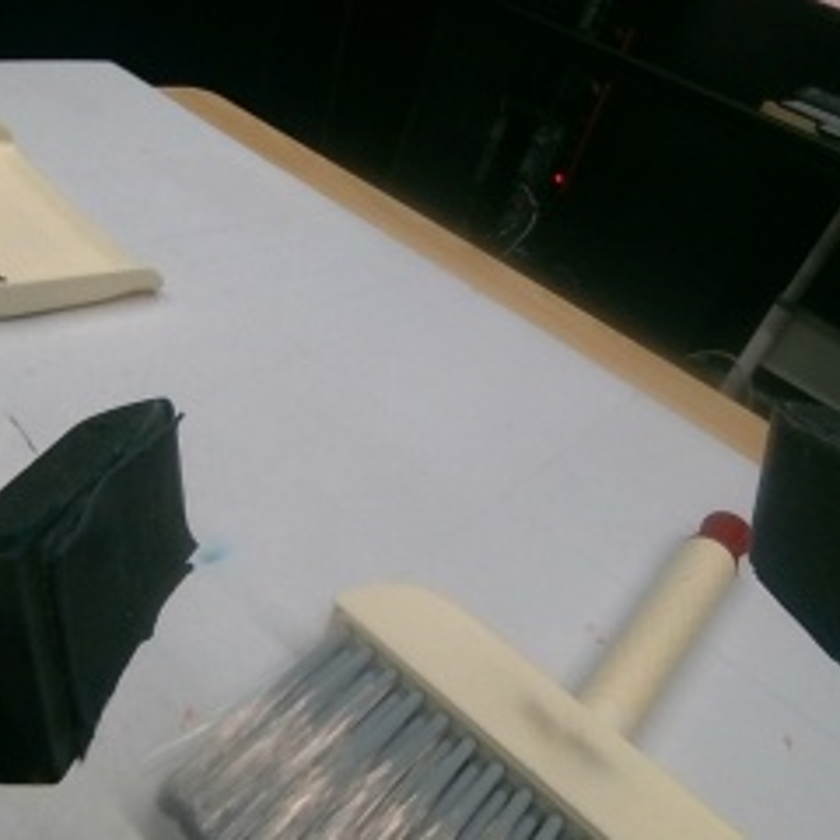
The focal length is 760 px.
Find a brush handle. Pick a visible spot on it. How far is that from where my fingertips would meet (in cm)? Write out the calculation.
Where the fingertips would meet: at (468, 464), depth ≈ 11.2 cm
Brush handle: at (701, 572), depth ≈ 28.6 cm
Ahead = object depth - fingertip depth = 28.6 - 11.2 = 17.4 cm
Right of the fingertips ≈ 10.2 cm
Down from the fingertips ≈ 5.1 cm
Total distance = √(ahead² + right² + down²) = √(17.4² + 10.2² + 5.1²) = 20.8 cm
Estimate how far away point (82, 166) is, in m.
0.463
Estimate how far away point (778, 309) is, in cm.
151.7
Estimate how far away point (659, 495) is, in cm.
35.7
